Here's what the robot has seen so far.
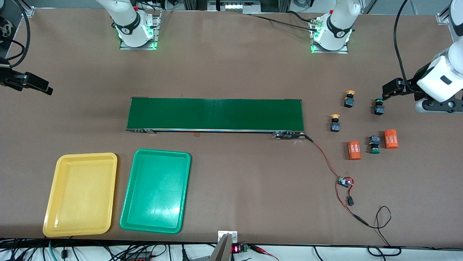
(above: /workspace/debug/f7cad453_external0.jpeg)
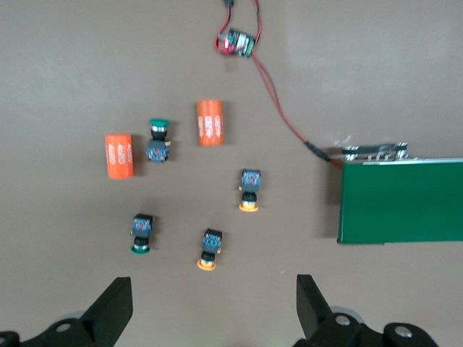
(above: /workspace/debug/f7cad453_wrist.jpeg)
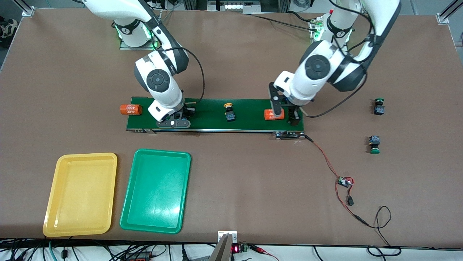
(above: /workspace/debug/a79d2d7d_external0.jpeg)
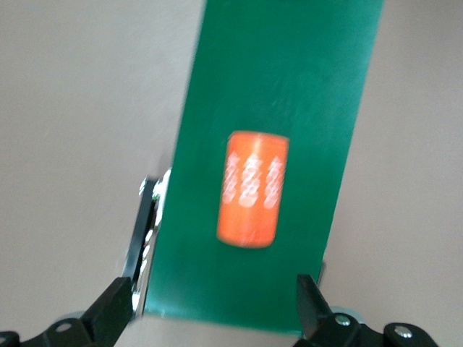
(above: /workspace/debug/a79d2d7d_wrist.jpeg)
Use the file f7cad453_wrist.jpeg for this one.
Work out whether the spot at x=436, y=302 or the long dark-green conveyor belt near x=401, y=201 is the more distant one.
the spot at x=436, y=302

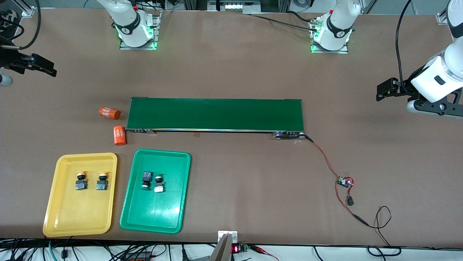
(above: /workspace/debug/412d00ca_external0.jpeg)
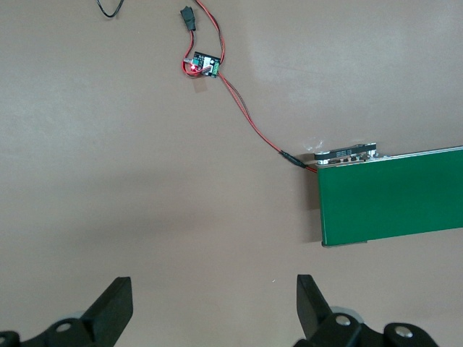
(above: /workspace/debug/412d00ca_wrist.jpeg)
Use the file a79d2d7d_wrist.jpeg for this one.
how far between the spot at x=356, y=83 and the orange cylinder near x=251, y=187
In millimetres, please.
127 millimetres

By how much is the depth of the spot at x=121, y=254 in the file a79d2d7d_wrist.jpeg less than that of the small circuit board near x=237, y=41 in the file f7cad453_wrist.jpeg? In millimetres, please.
180 millimetres

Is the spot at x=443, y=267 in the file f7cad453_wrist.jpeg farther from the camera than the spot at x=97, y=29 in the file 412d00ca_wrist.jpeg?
yep

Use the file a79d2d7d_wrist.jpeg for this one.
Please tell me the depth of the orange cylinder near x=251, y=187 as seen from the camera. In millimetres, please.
227 millimetres

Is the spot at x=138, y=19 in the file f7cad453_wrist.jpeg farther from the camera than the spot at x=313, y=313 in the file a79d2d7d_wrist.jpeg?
yep

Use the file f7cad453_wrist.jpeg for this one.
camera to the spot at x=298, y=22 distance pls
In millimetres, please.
485 millimetres

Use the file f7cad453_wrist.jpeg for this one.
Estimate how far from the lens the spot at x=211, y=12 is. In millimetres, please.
487 millimetres

